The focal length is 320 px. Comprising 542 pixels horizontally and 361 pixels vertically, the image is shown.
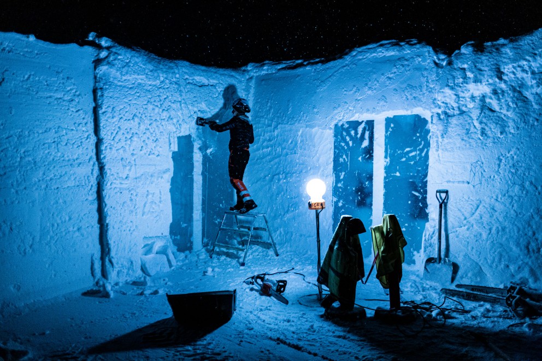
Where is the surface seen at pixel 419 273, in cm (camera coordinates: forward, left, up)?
(451, -212, -133)

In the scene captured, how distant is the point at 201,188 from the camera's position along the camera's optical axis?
5.79m

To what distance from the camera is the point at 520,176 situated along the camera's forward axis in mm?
3766

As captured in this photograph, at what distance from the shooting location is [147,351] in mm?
2770

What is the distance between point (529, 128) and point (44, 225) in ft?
19.1

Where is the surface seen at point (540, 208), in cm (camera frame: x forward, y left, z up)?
(366, -313, -33)

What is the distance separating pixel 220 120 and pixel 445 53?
370cm

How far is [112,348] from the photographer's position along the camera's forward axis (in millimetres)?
2822

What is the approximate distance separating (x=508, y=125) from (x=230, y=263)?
14.1 ft

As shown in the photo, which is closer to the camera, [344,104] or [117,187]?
[117,187]

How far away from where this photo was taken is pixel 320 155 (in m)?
5.32

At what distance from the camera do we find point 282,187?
567 cm

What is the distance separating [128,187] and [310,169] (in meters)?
2.87

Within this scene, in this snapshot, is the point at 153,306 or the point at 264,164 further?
the point at 264,164

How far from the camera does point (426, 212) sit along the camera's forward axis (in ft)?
15.1

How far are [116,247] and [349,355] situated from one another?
327 cm

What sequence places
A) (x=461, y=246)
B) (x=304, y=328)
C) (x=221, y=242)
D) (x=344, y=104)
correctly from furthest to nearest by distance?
(x=221, y=242)
(x=344, y=104)
(x=461, y=246)
(x=304, y=328)

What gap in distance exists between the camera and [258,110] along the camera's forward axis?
19.4 ft

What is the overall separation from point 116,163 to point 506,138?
5.00 m

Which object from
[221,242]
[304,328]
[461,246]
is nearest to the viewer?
[304,328]

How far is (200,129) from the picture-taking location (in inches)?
222

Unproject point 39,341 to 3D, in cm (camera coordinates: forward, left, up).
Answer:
(295, 217, -151)

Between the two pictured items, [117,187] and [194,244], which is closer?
[117,187]
